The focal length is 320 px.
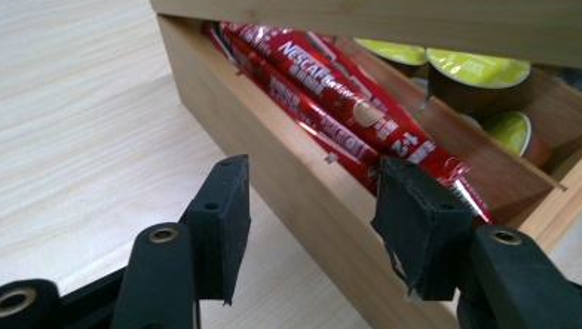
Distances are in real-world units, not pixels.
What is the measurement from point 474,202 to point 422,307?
72 mm

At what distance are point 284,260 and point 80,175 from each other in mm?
148

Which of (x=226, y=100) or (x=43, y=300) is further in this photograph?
(x=226, y=100)

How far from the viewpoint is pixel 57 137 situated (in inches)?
9.11

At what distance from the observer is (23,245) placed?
0.18 m

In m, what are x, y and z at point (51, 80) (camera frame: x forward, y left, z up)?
(0.265, 0.202, 0.071)

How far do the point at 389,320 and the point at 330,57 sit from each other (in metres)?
0.14

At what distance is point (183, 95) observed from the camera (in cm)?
24.4

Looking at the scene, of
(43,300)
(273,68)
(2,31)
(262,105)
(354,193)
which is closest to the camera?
(43,300)

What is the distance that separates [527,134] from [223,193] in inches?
6.81

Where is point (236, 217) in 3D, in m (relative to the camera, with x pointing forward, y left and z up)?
(0.085, 0.014, -0.014)

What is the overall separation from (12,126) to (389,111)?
0.877 ft

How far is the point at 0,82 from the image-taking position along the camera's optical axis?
0.855 ft

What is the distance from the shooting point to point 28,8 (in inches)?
12.87

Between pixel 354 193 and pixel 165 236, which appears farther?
pixel 354 193

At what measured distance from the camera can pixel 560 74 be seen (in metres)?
0.21

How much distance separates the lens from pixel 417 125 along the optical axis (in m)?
0.17

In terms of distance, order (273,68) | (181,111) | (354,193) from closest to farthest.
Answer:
1. (354,193)
2. (273,68)
3. (181,111)

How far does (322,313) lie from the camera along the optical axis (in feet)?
0.56

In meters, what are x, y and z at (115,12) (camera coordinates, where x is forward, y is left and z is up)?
(0.330, 0.183, 0.159)

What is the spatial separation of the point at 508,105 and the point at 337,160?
0.416ft

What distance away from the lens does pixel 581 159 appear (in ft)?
0.48

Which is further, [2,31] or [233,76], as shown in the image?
[2,31]
